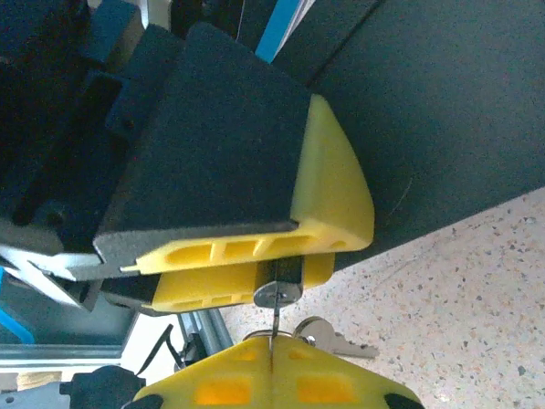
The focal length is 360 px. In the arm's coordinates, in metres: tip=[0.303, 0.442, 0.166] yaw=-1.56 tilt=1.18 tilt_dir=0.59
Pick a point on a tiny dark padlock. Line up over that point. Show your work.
Tiny dark padlock: pixel (277, 294)
Spot straight below the gripper: (515, 367)
Error right in the picture ≈ -0.004 m
Error up in the picture ≈ 0.017 m
Picture right, in the arm's axes = (cos(yaw), sin(yaw)) = (cos(-1.56), sin(-1.56)) = (0.011, -1.000)
Picture up, in the arm's axes = (-sin(yaw), cos(yaw)) = (1.000, 0.011)
Move = error right · picture right + error up · picture up = -0.004 · (0.011, -1.000) + 0.017 · (1.000, 0.011) = (0.017, 0.004) m
New position = tip + move = (0.303, 0.442) + (0.017, 0.004) = (0.320, 0.446) m
Distance to move = √(0.017² + 0.004²) = 0.017 m
Lined up before moving (within 0.02 m)? 0.017 < 0.02, so yes
